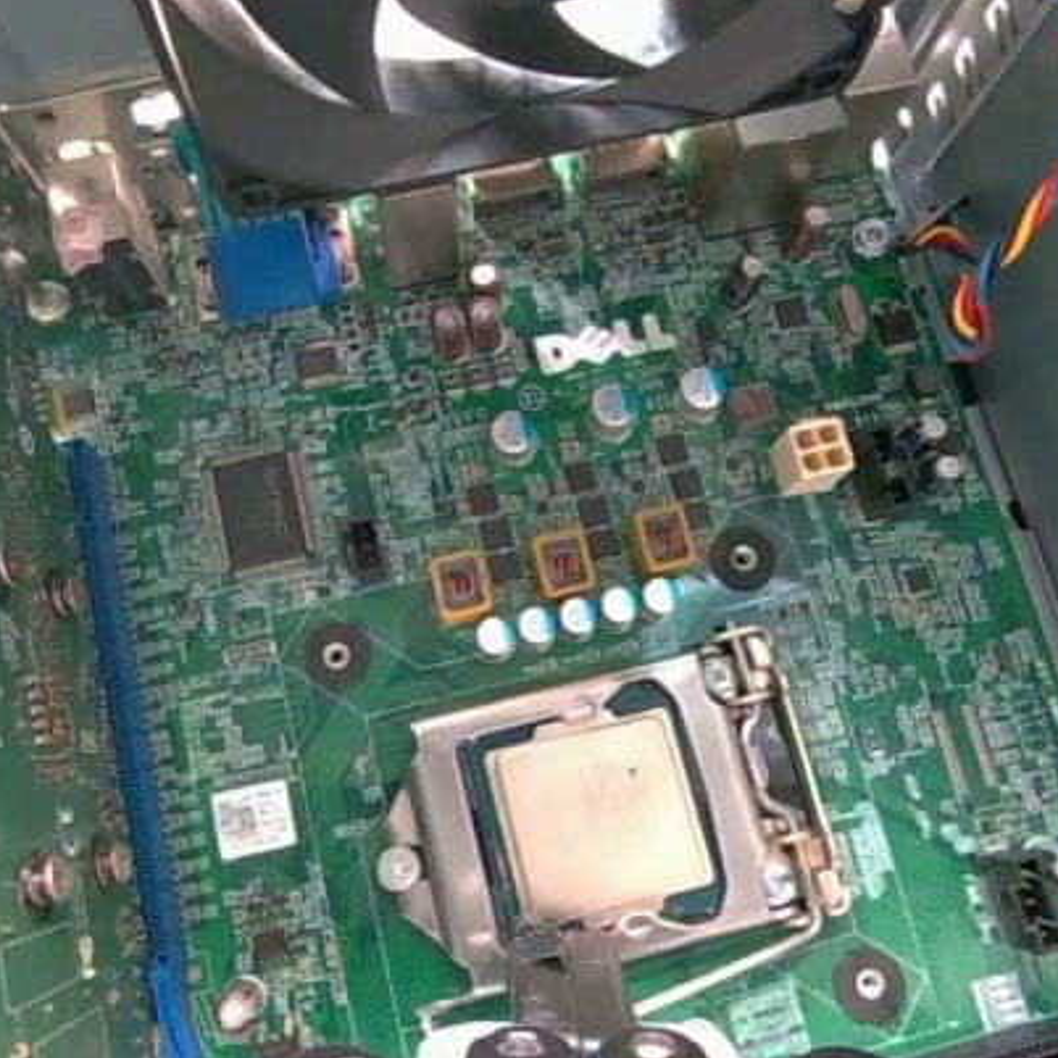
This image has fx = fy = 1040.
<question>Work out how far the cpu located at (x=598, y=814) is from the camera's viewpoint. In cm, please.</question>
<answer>The camera is 17.2 cm from the cpu located at (x=598, y=814).</answer>
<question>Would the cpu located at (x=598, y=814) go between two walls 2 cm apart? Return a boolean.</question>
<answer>false</answer>
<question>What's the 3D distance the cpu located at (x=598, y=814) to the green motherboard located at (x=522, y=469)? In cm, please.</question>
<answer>It's about 6.3 cm.</answer>
